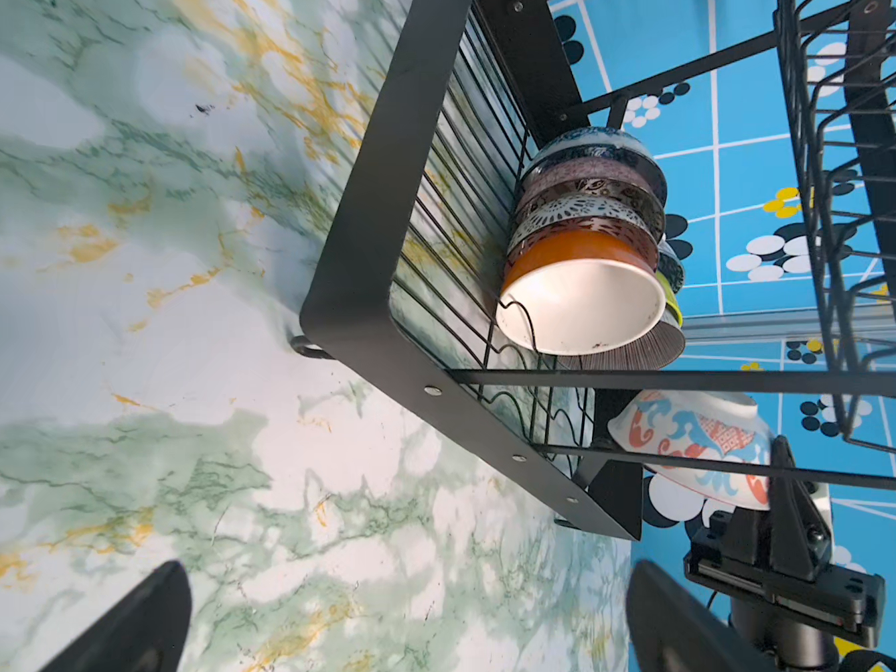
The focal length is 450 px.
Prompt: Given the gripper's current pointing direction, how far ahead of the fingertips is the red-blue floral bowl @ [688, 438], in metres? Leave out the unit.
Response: 0.186

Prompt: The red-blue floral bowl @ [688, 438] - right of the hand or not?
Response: Yes

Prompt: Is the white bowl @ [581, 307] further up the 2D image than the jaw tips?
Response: Yes

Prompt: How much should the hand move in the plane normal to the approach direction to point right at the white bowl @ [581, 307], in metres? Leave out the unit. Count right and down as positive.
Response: 0.151, 0.064

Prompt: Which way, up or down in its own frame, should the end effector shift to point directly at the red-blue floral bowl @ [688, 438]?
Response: down

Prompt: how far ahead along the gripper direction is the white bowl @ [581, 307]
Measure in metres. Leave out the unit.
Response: 0.280

